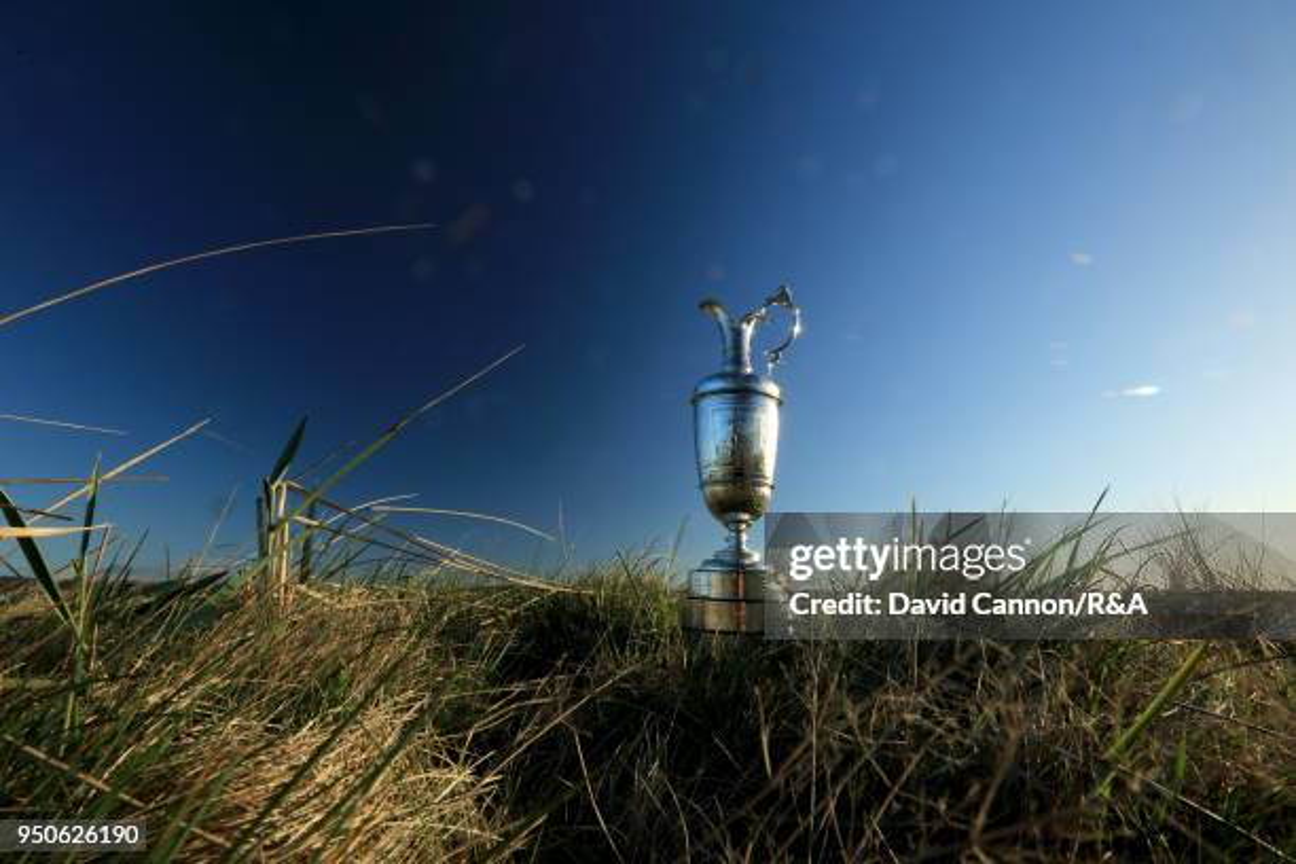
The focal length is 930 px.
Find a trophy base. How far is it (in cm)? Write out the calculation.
Location: (725, 600)
Edge pixels: (680, 610), (763, 591)
Apparent size = sqrt((763 - 680)^2 + (610 - 591)^2) = 85 px
True size: about 12.2 cm
Distance from the camera = focal length * true size / apparent size = 930 * 12.2 / 85 = 133.5 cm
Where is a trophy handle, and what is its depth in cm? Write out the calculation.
Location: (793, 329)
Edge pixels: (769, 373), (782, 286)
Apparent size = sqrt((782 - 769)^2 + (373 - 286)^2) = 88 px
True size: about 14.1 cm
Distance from the camera = focal length * true size / apparent size = 930 * 14.1 / 88 = 149.0 cm
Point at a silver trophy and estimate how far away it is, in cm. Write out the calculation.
Location: (738, 469)
Edge pixels: (725, 630), (750, 312)
Apparent size = sqrt((750 - 725)^2 + (630 - 312)^2) = 319 px
True size: about 48.5 cm
Distance from the camera = focal length * true size / apparent size = 930 * 48.5 / 319 = 141.4 cm
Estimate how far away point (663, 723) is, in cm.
100.8
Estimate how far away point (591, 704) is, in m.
1.046
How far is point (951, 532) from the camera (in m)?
1.215
